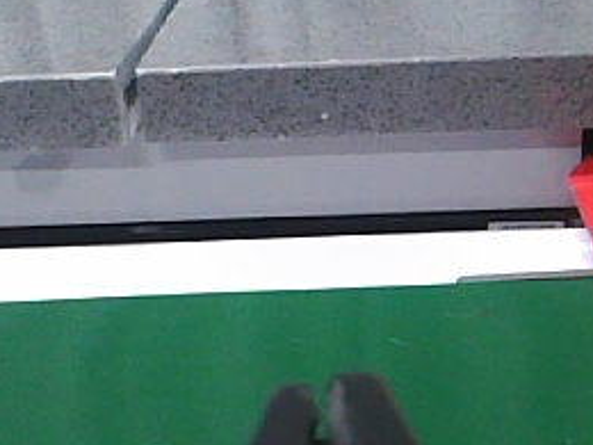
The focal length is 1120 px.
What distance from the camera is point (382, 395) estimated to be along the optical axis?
114mm

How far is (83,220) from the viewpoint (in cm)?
59.1

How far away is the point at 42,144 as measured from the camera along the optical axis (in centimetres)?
55.2

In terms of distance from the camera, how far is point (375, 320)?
370mm

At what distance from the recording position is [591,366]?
1.117 feet

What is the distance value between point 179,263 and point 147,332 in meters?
0.19

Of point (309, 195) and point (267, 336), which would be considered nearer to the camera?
point (267, 336)

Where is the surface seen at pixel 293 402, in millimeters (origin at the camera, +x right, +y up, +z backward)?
(0, -18, -111)

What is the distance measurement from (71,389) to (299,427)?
25.7 centimetres

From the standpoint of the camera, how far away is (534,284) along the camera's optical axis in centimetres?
38.3

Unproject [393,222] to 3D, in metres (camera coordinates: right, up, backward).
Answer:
(0.050, 0.000, -0.580)

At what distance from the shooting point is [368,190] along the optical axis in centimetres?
57.2

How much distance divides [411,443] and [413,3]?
533mm

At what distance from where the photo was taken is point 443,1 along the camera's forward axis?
60.9 centimetres

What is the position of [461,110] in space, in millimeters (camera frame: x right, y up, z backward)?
(79, 53, -533)

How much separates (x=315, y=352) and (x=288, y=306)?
1.13 inches

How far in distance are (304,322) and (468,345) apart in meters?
0.06

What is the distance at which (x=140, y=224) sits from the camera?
1.938 feet

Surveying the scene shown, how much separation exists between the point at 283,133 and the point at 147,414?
0.23m
